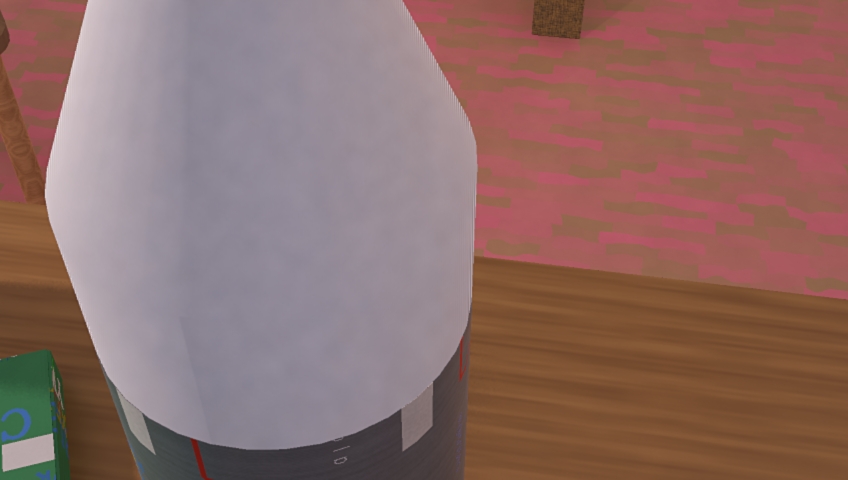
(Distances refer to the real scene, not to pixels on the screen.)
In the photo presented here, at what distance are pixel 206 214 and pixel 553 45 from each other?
69.92 inches

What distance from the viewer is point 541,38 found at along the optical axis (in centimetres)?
190.3

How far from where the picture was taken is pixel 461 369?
8.68 inches

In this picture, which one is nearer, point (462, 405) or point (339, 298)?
point (339, 298)

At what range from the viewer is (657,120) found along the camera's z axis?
1.75m

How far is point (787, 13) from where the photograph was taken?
1951mm

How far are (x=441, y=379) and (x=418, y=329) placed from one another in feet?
0.07

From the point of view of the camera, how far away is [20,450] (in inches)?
13.77

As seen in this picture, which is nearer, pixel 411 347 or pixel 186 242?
pixel 186 242

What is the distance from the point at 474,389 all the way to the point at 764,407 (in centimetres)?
10.1

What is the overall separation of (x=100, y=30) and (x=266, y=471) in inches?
3.35

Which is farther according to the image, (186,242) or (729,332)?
(729,332)

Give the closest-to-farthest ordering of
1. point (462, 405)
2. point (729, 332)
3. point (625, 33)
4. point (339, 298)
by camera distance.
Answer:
point (339, 298), point (462, 405), point (729, 332), point (625, 33)

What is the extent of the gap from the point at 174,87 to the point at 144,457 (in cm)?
9.2

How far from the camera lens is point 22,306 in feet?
1.36

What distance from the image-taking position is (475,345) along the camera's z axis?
0.40m

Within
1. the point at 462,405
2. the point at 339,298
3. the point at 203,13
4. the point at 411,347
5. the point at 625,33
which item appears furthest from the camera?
the point at 625,33

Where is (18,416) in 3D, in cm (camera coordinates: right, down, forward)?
(-13.2, 5.8, 35.9)

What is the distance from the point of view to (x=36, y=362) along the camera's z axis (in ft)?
1.23

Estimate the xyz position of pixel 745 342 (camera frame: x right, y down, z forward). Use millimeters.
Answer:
(117, 37, 401)

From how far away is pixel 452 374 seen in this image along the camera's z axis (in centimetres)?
21.4

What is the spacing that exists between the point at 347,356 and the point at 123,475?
0.21 metres

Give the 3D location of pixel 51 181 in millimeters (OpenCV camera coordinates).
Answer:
(-62, -10, 184)
